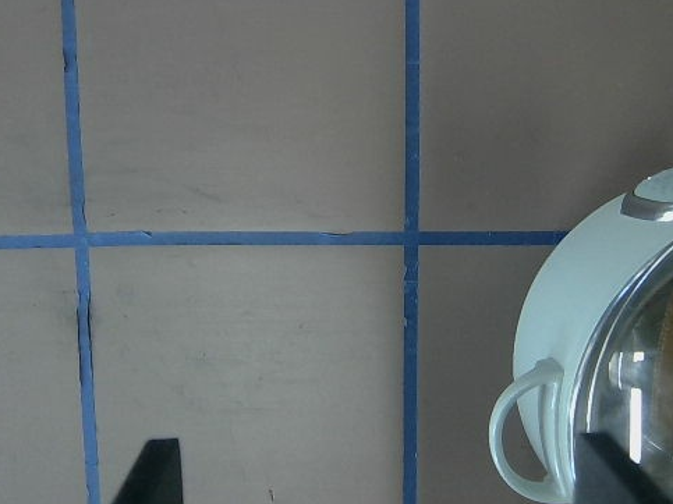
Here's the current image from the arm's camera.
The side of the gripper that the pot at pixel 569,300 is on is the right.
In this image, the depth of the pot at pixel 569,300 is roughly 35.5 cm.
